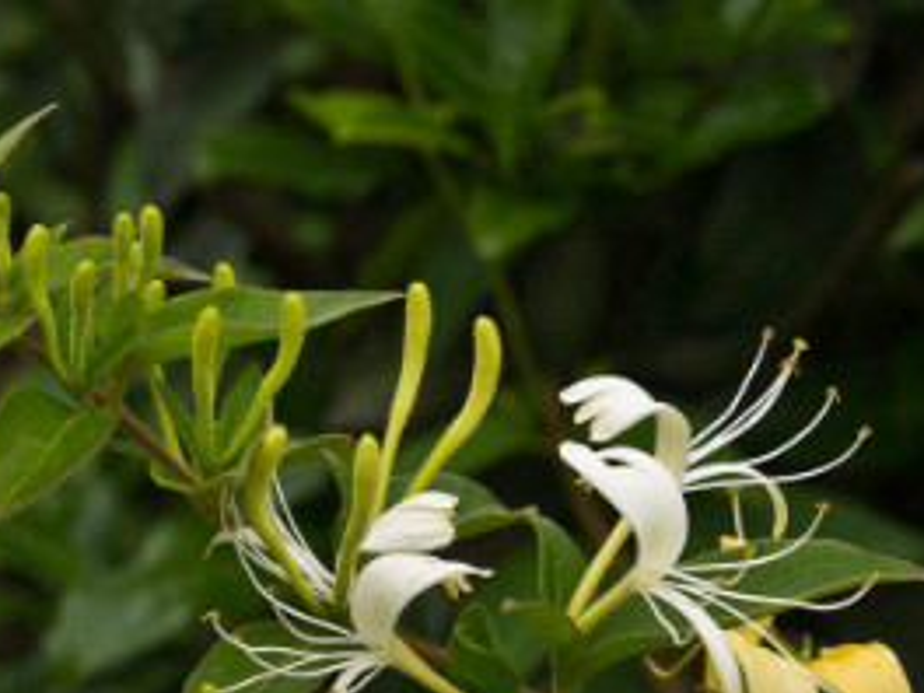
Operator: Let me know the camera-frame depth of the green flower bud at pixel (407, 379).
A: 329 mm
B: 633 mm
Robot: A: 329 mm
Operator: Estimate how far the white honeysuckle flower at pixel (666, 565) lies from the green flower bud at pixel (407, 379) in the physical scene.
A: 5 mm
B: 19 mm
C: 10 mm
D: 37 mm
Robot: D: 37 mm
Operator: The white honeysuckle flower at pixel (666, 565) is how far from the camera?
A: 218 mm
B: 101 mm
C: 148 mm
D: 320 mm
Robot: D: 320 mm
